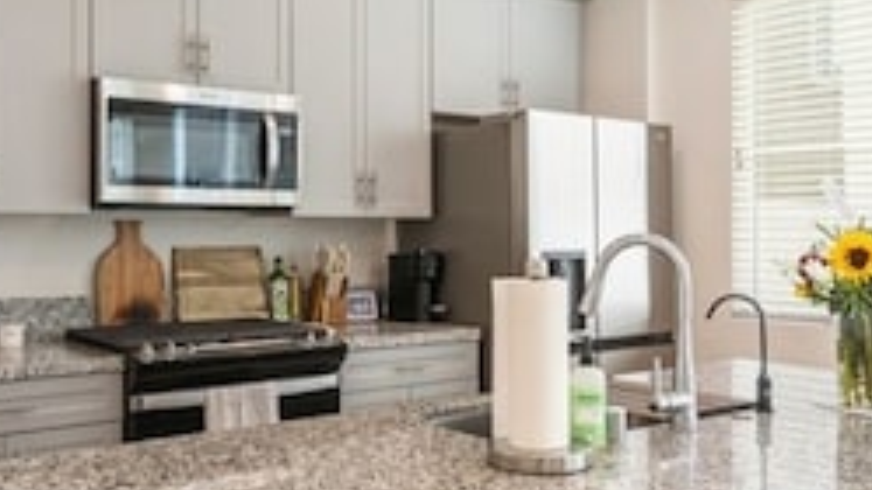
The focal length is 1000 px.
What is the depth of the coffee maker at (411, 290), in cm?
424.2
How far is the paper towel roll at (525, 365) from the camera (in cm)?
152.7
